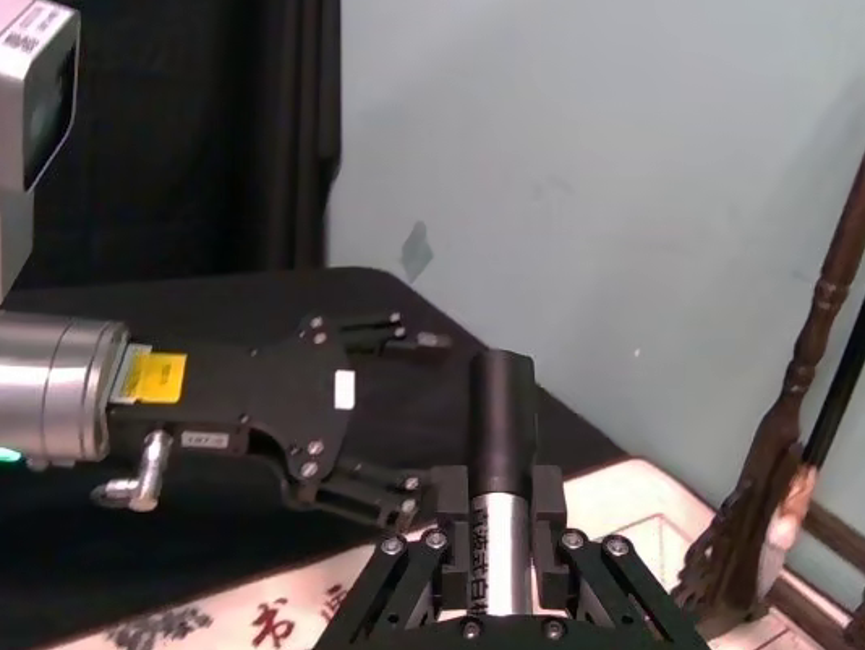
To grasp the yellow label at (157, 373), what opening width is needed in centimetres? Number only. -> 2.1
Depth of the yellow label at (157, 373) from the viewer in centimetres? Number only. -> 26.1
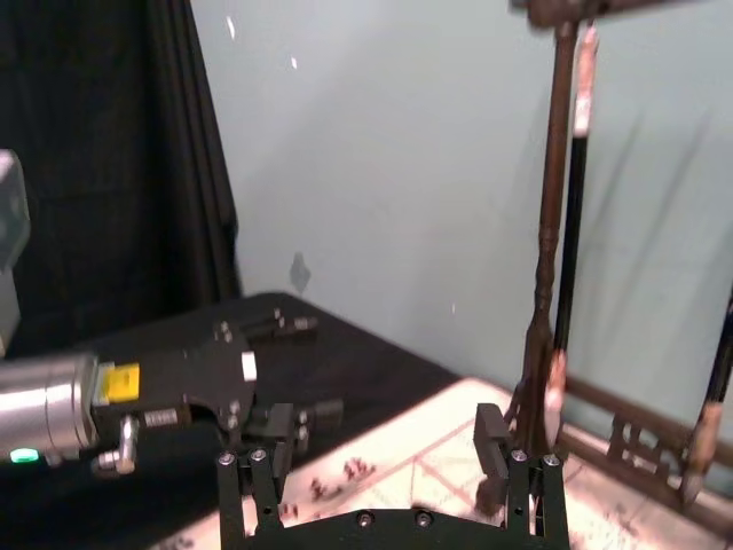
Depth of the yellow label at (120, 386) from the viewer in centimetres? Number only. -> 27.2
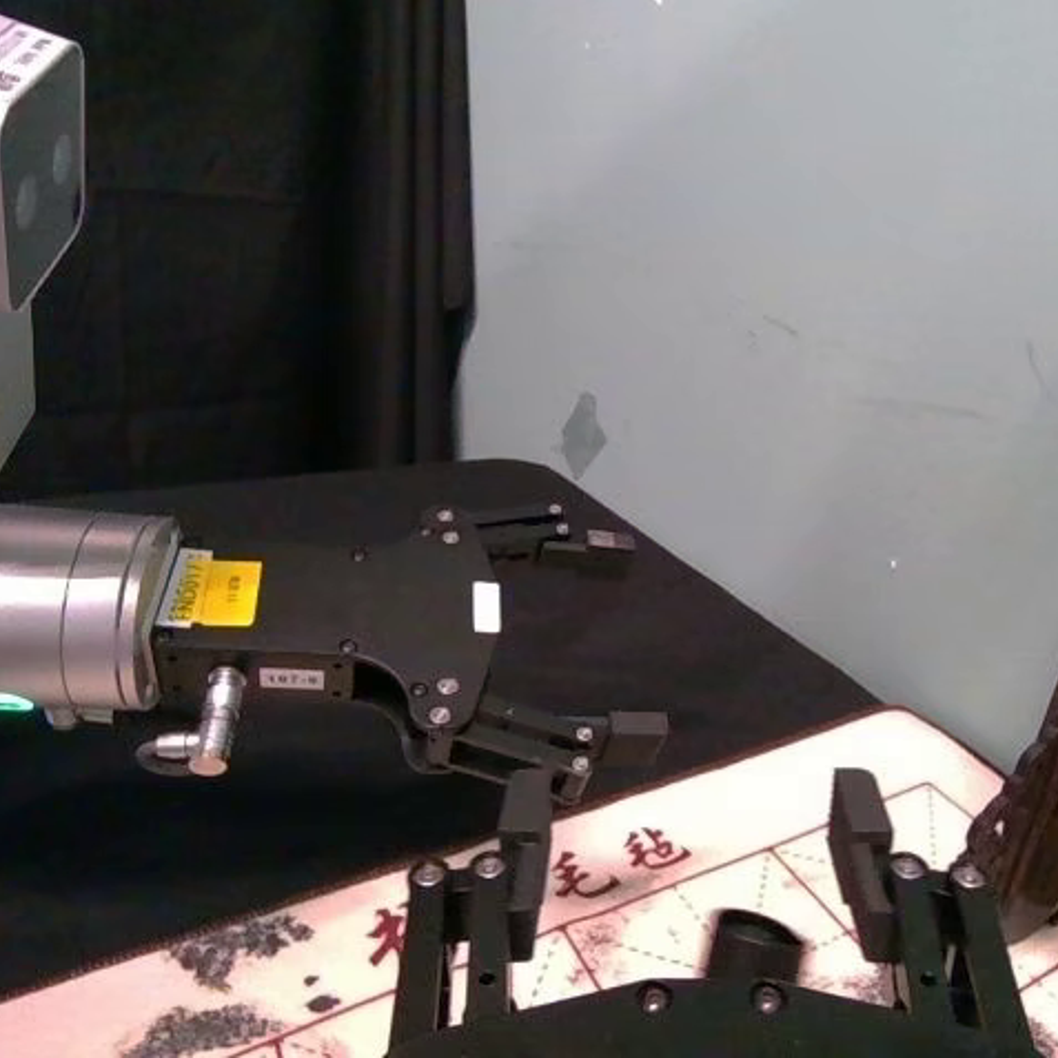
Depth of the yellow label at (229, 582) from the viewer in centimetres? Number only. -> 25.6
